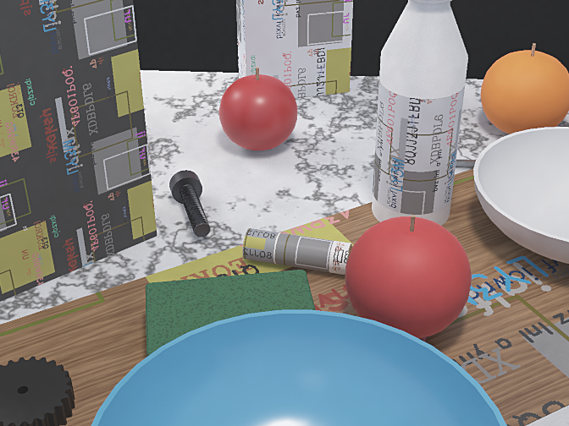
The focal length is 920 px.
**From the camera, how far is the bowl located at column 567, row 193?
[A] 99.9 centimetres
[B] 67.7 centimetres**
B

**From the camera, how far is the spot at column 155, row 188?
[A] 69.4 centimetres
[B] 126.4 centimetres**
A

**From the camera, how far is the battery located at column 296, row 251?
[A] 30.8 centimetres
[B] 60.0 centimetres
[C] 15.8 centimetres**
B

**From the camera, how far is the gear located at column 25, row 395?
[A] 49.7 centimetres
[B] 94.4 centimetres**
A

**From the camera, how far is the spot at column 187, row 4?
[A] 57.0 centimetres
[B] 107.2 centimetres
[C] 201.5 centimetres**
B

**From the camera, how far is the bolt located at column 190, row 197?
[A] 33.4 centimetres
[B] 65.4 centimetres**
B

